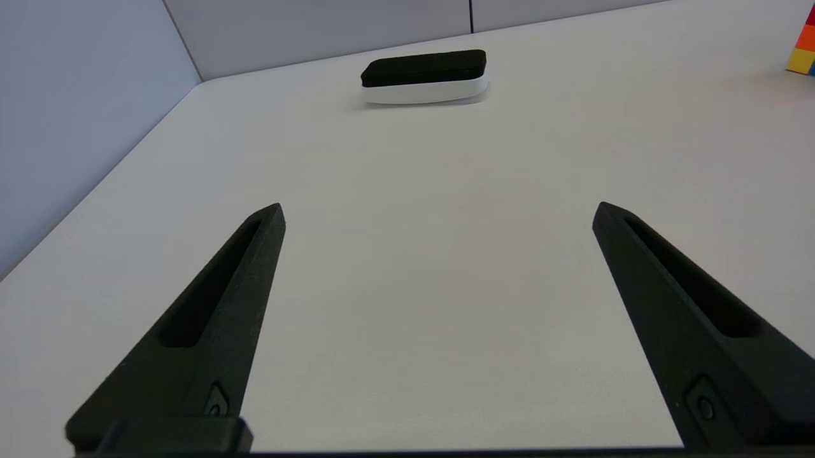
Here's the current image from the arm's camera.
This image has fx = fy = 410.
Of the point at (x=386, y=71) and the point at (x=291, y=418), the point at (x=386, y=71) is higher.
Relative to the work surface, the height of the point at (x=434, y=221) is 0 mm.
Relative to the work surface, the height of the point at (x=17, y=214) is 24 mm.
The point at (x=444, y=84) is 22 mm above the work surface.
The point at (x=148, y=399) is 124 mm above the work surface.
